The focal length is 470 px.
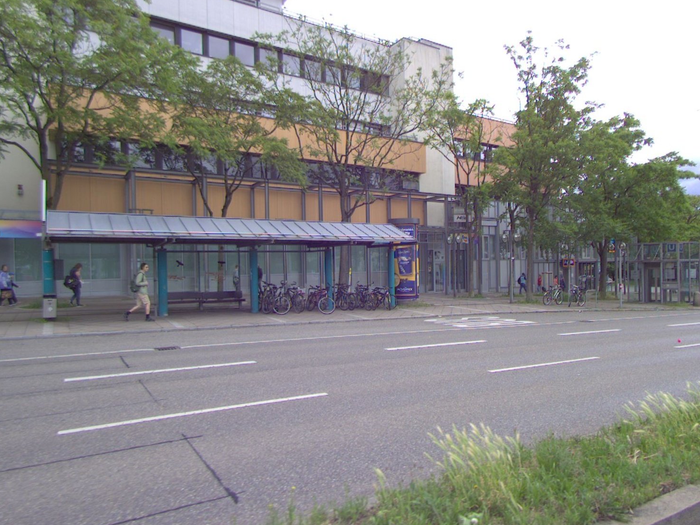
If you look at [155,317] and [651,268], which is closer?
[155,317]

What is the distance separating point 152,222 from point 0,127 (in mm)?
9308

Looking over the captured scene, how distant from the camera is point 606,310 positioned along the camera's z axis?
70.5ft

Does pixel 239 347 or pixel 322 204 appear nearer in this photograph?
pixel 239 347

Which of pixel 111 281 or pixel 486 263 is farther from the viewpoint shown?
pixel 486 263

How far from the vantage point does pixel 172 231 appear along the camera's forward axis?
1502cm

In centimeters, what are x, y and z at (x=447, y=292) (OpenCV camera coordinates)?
(642, 190, 3064)

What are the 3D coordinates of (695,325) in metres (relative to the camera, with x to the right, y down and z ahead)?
(10.80, 1.90, 14.39)

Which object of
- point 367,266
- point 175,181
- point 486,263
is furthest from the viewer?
point 486,263

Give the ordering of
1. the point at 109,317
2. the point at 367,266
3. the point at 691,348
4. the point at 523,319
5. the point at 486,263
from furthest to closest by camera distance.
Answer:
the point at 486,263 > the point at 367,266 > the point at 523,319 > the point at 109,317 > the point at 691,348

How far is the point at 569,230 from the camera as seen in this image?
24951 mm

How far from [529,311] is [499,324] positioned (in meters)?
5.68

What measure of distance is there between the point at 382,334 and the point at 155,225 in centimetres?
816

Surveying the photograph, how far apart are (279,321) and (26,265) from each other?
1478 centimetres

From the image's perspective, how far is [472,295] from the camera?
28758mm

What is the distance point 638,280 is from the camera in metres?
27.3

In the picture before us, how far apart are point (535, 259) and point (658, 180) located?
12576 mm

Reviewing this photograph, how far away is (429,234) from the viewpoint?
1390 inches

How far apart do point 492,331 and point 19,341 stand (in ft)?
38.9

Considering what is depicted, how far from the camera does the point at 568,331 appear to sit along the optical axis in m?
13.0

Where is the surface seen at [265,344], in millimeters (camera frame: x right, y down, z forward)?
(-1852, 1750, 10392)

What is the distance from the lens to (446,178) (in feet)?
130

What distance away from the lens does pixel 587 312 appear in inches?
813
